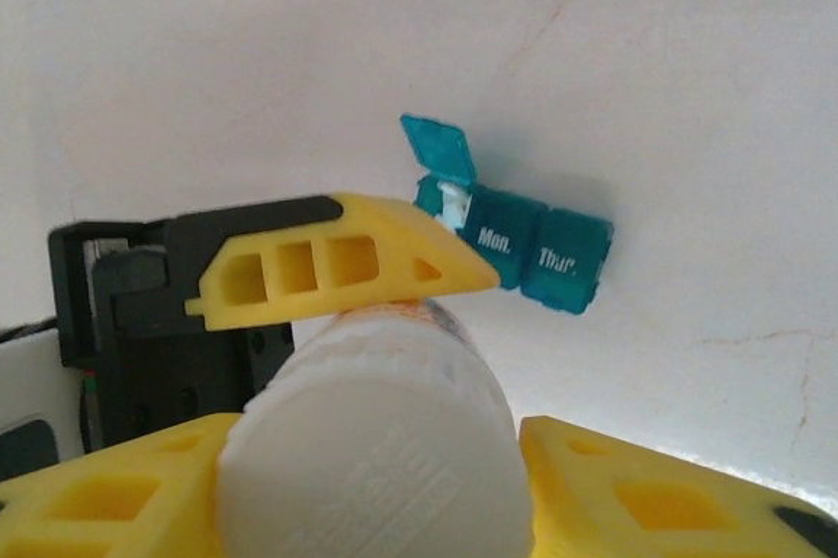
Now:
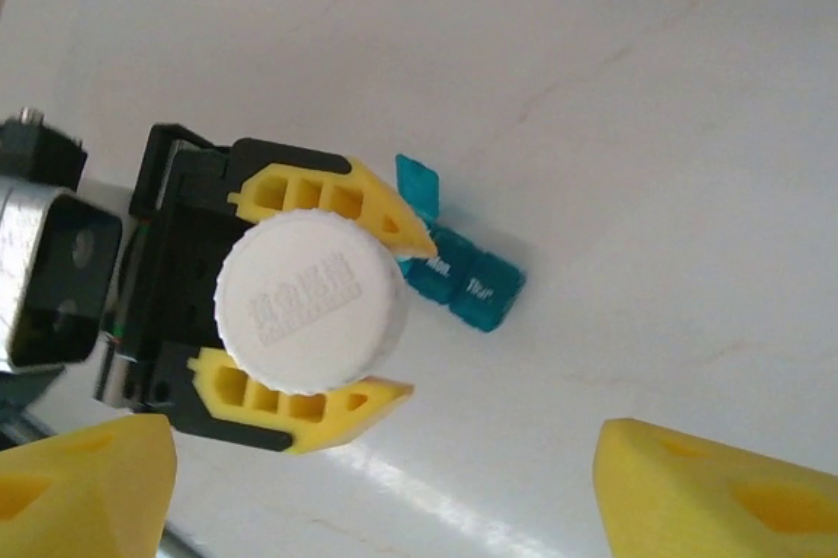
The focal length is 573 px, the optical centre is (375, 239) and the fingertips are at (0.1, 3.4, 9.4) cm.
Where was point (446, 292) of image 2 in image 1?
[513, 273]
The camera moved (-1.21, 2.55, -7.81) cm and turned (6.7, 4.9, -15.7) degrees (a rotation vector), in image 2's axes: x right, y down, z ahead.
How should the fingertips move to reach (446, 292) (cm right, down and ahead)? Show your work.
Same point in image 1: (513, 273)
Lens distortion: small
Corrected for the turn = (513, 273) rotated by (-6.7, -4.9, 15.7) degrees = (441, 369)
Parallax in y = 369 - 292 = 77 px
Pixels from centre = 369 - 239 = 130 px
Depth = (focal length · move down - pixels from centre · move ahead) / parallax = (573 · 2.55 - 130 · (-7.81)) / 77 = (1461.15 - (-1015.3)) / 77 = 2476.45 / 77 = 32.2 cm
Right of the camera = (x - centre x) · depth / focal length = (446 - 375) · 32.2 / 573 = 4.0 cm
Down from the camera = (y - centre y) · depth / focal length = (292 - 239) · 32.2 / 573 = 3.0 cm
From the fingertips = (right, down, depth) - fingertips = (4.0, 3.0, 32.2) - (0.1, 3.4, 9.4) = (3.9, -0.4, 22.8) cm
Between the fingers? no
